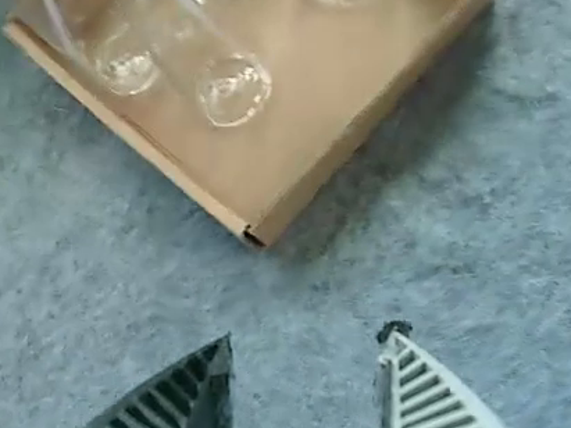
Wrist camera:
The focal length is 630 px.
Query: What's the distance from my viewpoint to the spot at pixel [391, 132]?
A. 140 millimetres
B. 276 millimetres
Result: B
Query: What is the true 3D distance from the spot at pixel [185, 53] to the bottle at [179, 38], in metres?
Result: 0.008 metres.
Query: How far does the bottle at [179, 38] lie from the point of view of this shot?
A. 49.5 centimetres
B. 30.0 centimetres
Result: B
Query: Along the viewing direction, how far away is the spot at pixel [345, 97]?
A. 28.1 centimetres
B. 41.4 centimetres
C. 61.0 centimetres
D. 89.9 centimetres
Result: A
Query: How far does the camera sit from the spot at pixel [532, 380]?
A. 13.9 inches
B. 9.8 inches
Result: B
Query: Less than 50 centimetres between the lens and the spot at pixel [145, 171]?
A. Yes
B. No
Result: A
